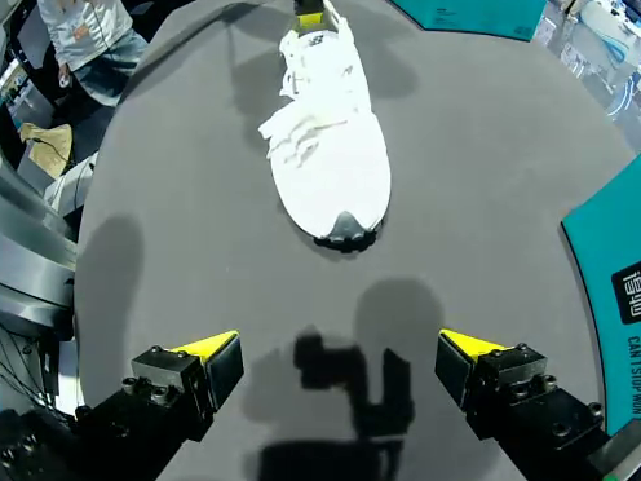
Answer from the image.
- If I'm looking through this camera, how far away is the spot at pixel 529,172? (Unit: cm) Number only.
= 24.6
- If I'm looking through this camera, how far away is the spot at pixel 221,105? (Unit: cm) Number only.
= 33.1
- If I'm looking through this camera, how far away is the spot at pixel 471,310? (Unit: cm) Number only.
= 20.5
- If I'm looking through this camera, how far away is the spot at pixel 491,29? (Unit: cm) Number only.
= 34.9
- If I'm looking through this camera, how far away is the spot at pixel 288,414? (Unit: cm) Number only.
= 19.3
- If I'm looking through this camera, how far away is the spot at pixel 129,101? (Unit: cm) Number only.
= 38.5
